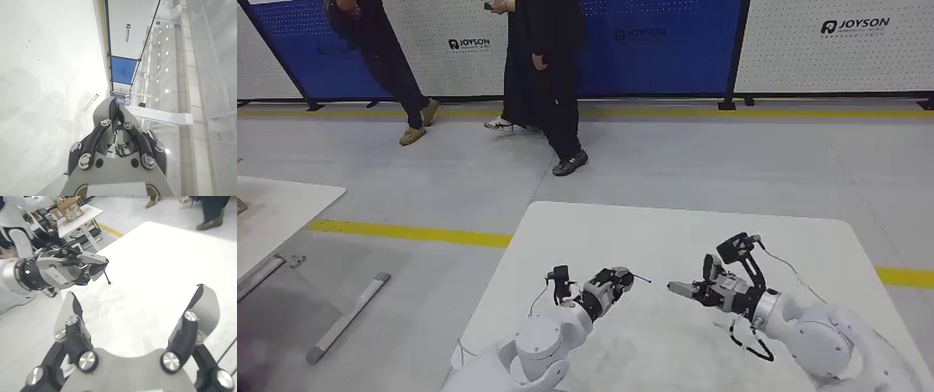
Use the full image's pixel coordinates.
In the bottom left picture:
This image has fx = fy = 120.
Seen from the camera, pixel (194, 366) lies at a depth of 19.8 centimetres.
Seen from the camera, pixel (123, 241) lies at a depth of 54.8 centimetres.
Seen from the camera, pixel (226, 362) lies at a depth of 18.0 centimetres.
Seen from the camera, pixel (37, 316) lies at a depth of 175.8 centimetres.
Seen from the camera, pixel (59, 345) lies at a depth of 8.7 centimetres.
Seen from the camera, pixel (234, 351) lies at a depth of 18.1 centimetres.
